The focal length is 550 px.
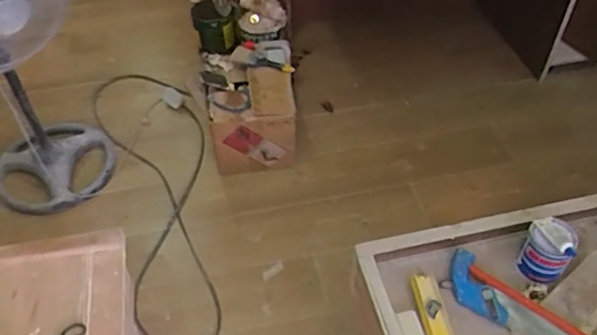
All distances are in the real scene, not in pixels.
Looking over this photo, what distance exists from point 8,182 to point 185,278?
0.682m

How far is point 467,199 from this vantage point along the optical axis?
5.618 feet

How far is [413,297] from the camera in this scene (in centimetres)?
113.3

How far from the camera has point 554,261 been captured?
1.070 metres

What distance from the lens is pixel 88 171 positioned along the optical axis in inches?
71.41

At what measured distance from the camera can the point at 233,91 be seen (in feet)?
5.574

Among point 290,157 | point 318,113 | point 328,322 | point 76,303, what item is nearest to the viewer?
point 76,303

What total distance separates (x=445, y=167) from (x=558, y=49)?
643 mm

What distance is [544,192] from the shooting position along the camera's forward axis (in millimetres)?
1683

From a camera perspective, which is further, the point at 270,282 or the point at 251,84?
the point at 251,84

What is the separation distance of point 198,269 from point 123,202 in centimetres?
36.0

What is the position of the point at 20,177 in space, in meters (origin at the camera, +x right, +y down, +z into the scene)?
(-0.887, 0.031, 1.769)

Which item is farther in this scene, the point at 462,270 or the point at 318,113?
the point at 318,113

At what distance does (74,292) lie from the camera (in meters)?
1.014

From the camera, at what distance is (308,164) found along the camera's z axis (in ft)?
5.933

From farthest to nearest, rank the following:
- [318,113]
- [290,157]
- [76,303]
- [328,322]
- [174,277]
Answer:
[318,113]
[290,157]
[174,277]
[328,322]
[76,303]

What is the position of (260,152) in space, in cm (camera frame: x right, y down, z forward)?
(-11.9, -4.6, 174.2)

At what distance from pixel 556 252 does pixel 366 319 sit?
0.522m

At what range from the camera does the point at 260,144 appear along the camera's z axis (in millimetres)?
1718

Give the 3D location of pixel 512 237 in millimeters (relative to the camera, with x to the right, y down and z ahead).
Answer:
(453, 148, 1175)

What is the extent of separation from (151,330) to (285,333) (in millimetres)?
364

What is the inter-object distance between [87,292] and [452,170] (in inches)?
44.04

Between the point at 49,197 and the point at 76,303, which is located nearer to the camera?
the point at 76,303
